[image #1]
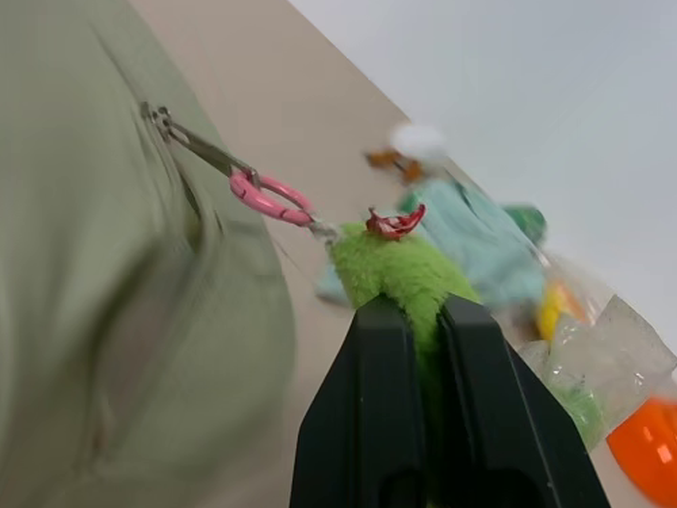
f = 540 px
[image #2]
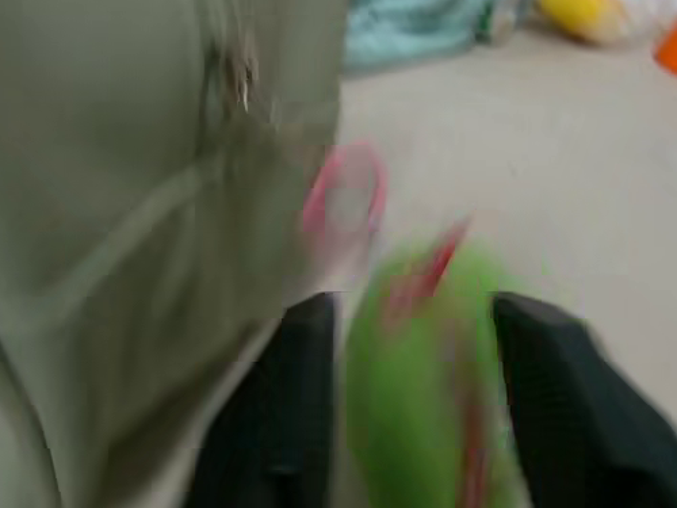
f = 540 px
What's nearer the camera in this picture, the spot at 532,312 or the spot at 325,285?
Should be the spot at 532,312.
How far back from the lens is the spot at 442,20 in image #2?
I'd estimate 383 millimetres.
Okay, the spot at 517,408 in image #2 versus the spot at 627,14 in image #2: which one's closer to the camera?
Should be the spot at 517,408 in image #2.
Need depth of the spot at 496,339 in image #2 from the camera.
97 millimetres.
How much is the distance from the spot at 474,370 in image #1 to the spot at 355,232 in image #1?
Just about 48 millimetres.
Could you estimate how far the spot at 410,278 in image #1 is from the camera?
Around 93 millimetres.
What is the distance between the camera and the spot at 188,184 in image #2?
Roughly 108 millimetres.
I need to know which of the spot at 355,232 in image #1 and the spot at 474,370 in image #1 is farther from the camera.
Probably the spot at 355,232 in image #1.
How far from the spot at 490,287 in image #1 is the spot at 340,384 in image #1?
About 384 millimetres, straight-line.
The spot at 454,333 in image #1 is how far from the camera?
Around 76 millimetres.
